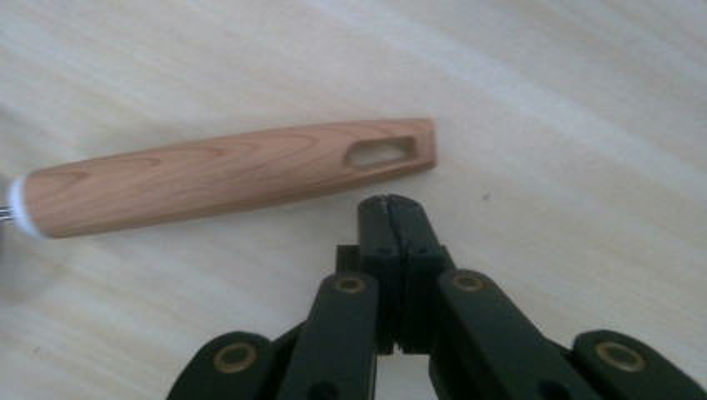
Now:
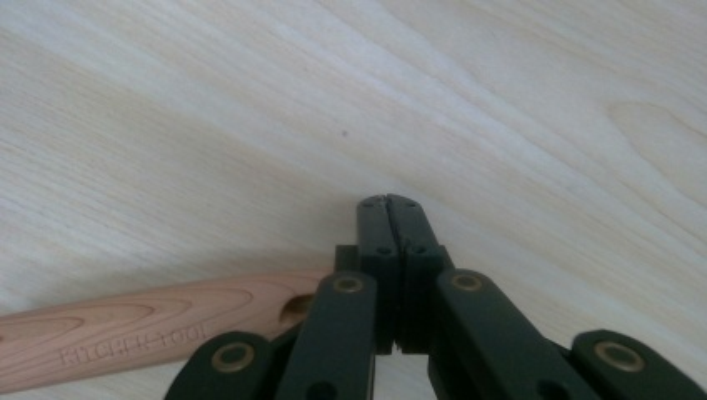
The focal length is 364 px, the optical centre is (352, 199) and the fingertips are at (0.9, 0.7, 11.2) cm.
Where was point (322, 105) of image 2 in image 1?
out of view
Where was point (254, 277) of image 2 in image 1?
[319, 126]
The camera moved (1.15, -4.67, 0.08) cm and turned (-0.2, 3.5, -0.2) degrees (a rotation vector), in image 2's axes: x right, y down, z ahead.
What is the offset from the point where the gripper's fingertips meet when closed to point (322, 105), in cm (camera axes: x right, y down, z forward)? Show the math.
Same point in image 1: out of view, so can't triangulate
Estimated depth ≈ 12.0 cm
Right of the camera = (x − centre x) × depth / focal length = (322 − 352) × 12.0 / 364 = -1.0 cm
Down from the camera = (y − centre y) × depth / focal length = (105 − 199) × 12.0 / 364 = -3.1 cm
From the fingertips = (right, down, depth) − fingertips = (-1.0, -3.1, 12.0) − (0.9, 0.7, 11.2) = (-1.9, -3.8, 0.8) cm
Would closing now pinch that exact spot? no
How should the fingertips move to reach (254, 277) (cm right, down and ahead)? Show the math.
Same point in image 1: (319, 126)
Lens distortion: small
With the camera's turn undone = (319, 126) rotated by (0.2, -3.5, 0.2) degrees = (297, 124)
Shift in y = 124 − 277 = -153 px
Pixels from centre = 124 − 199 = -75 px
Depth = (focal length × move down − pixels from centre × move ahead) / shift = (364 × (-4.67) − (-75) × 0.08) / (-153) = (-1699.88 − (-6)) / (-153) = -1693.88 / (-153) = 11.1 cm
Right of the camera = (x − centre x) × depth / focal length = (254 − 352) × 11.1 / 364 = -3.0 cm
Down from the camera = (y − centre y) × depth / focal length = (277 − 199) × 11.1 / 364 = 2.4 cm
From the fingertips = (right, down, depth) − fingertips = (-3.0, 2.4, 11.1) − (0.9, 0.7, 11.2) = (-3.9, 1.7, -0.1) cm
Would closing now pinch that exact spot? maybe
